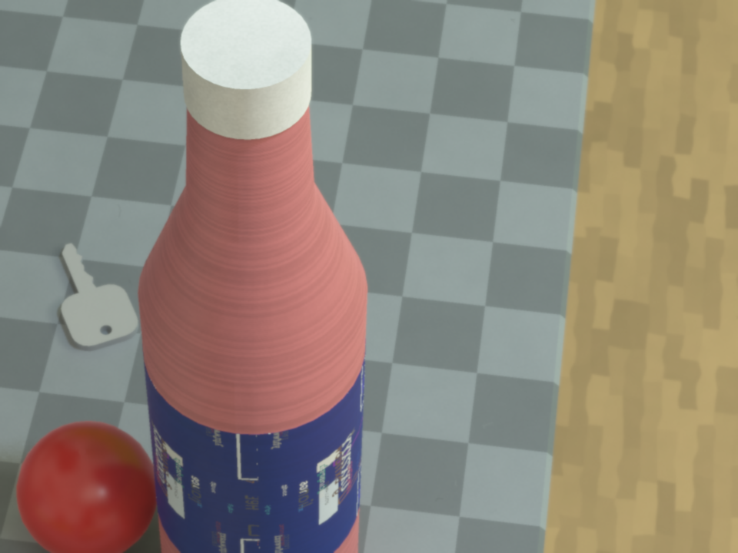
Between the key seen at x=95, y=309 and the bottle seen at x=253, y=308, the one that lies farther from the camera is the key.
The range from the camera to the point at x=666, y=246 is 157.7 cm.
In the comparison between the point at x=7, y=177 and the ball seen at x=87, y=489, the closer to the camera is the ball seen at x=87, y=489.
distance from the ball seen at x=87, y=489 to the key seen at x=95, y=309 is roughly 10.2 cm
